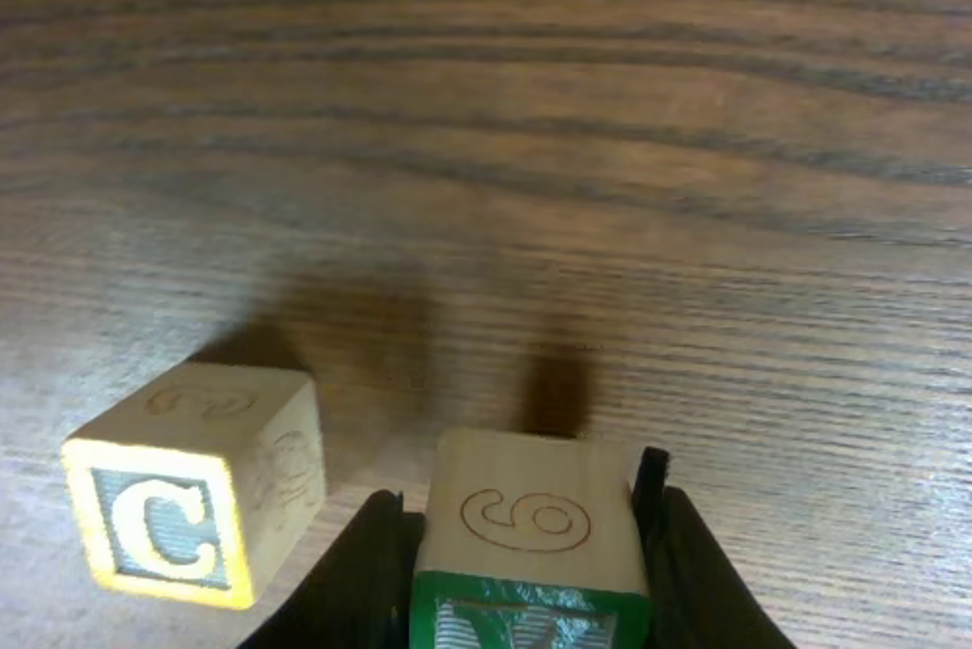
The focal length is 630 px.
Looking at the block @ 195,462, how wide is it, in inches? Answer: 1.7
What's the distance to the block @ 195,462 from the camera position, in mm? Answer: 96
